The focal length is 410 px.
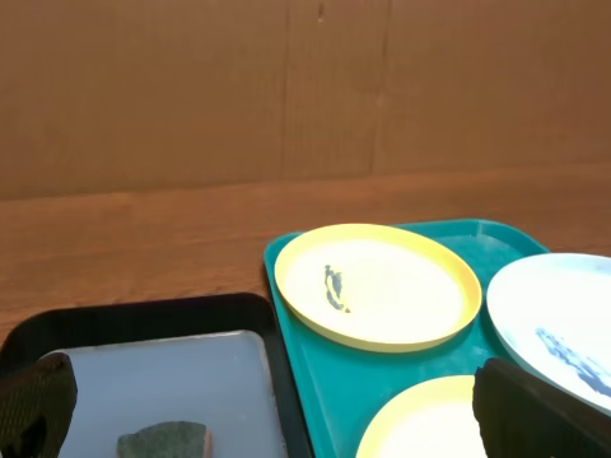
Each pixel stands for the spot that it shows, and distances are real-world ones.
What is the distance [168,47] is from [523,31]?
513 millimetres

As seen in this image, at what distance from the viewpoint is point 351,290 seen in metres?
0.394

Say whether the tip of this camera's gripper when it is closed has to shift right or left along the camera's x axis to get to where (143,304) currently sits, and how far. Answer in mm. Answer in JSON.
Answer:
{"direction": "left", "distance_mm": 115}

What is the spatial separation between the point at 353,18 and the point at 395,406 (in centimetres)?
49.0

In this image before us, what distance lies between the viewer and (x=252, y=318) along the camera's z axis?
32.8cm

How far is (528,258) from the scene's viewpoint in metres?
0.421

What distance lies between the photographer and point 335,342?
335mm

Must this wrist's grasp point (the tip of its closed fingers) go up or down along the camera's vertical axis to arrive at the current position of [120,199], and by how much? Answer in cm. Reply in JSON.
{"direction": "up", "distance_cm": 7.5}

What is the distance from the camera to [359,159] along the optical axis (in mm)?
656

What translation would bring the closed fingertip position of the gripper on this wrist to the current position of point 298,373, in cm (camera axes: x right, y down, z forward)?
(0.2, 6.8, 19.7)

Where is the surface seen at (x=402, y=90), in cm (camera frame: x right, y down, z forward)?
(14.3, -20.5, 62.3)

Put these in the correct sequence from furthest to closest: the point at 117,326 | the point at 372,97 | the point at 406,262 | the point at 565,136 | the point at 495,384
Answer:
the point at 565,136, the point at 372,97, the point at 406,262, the point at 117,326, the point at 495,384

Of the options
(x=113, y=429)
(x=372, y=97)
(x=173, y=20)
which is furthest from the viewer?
(x=372, y=97)

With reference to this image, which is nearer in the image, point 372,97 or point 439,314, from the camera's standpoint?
point 439,314

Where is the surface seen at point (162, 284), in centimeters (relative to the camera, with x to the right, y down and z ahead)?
(-13.9, 5.4, 39.2)

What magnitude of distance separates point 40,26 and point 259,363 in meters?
0.465

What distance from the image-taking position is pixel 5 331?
1.060ft

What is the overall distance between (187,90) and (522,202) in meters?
0.487

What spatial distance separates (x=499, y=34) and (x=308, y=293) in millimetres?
505

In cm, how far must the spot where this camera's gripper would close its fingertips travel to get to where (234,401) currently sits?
20.5

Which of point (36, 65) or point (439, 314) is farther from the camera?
point (36, 65)

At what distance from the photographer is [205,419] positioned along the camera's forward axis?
0.868ft

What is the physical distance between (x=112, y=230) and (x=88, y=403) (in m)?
0.252

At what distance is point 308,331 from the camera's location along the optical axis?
13.53 inches

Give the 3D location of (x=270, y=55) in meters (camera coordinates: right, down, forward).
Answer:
(-0.047, -0.232, 0.549)

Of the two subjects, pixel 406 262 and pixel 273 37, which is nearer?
pixel 406 262

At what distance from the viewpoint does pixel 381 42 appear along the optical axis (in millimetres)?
582
